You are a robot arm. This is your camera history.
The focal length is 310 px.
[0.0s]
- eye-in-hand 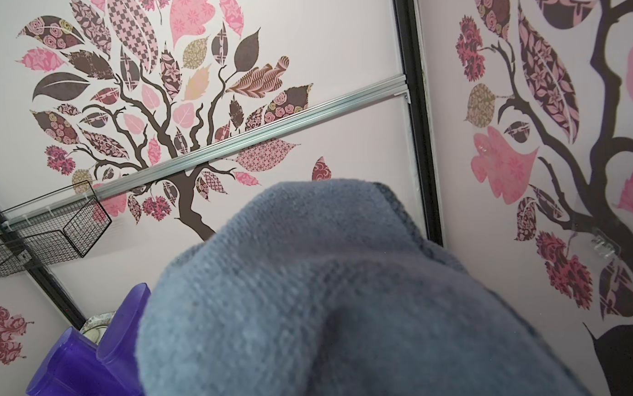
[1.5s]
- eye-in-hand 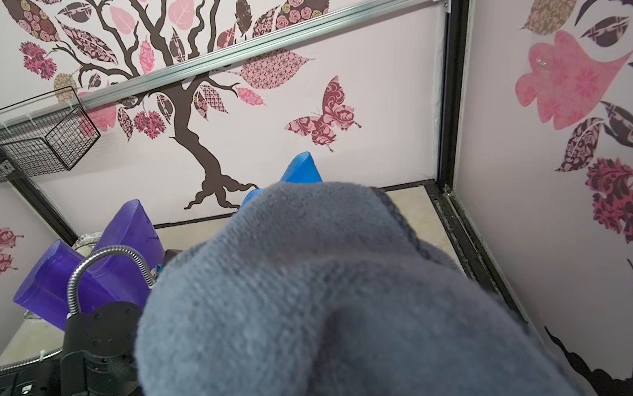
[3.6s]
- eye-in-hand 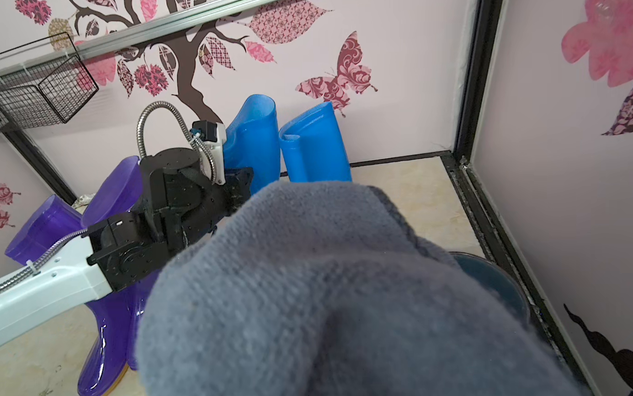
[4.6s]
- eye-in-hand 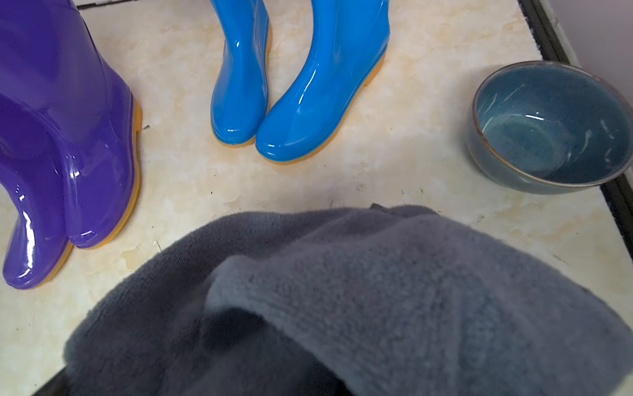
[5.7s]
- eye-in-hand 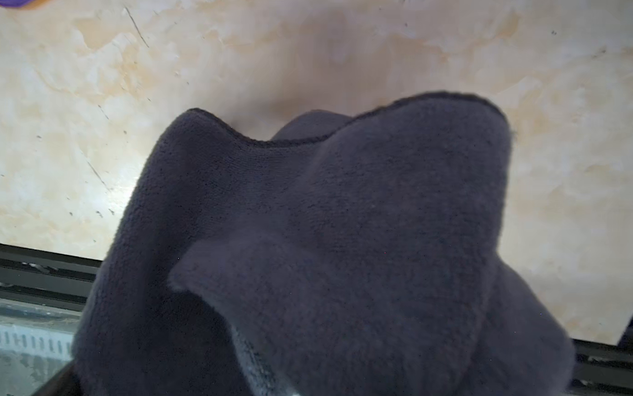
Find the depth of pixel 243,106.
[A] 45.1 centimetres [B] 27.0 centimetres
B
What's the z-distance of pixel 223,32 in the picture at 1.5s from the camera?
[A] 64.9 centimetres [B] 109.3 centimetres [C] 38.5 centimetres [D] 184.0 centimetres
A
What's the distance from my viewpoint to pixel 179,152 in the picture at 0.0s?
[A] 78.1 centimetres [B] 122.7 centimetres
A
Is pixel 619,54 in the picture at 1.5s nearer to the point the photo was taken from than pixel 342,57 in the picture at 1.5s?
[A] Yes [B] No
A
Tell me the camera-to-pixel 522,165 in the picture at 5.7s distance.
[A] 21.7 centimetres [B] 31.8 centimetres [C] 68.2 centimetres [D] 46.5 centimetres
B
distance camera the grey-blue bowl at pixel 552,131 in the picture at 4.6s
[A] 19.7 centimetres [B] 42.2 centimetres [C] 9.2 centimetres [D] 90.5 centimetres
B
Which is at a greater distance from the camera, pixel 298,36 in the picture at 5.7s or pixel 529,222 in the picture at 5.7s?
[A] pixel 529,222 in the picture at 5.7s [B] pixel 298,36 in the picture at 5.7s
A
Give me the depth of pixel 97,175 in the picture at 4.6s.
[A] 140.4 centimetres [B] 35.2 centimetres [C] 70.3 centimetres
B
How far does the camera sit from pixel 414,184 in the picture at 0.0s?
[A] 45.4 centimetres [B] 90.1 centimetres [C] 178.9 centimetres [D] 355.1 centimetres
B
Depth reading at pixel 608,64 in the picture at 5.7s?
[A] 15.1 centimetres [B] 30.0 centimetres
B
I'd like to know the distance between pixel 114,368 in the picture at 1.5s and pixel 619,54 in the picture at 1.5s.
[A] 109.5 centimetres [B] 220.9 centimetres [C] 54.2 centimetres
C
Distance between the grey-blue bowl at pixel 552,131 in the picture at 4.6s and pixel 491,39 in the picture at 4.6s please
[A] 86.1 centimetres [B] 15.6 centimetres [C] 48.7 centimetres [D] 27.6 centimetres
B
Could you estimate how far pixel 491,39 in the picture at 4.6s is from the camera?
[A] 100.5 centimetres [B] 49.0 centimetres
B
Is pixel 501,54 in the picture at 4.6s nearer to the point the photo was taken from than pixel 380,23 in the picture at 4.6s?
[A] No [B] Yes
A
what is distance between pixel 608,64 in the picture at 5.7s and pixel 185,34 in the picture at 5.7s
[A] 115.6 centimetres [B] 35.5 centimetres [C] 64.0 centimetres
B
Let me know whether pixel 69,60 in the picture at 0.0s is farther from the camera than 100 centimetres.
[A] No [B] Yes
A
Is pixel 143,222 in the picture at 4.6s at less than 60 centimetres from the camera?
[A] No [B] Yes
B
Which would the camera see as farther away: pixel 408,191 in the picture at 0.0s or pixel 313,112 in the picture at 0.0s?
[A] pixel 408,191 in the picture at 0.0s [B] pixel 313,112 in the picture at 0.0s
A
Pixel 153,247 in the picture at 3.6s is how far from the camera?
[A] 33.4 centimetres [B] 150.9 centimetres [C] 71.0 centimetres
A
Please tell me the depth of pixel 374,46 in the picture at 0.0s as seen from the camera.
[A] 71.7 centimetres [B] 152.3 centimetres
A
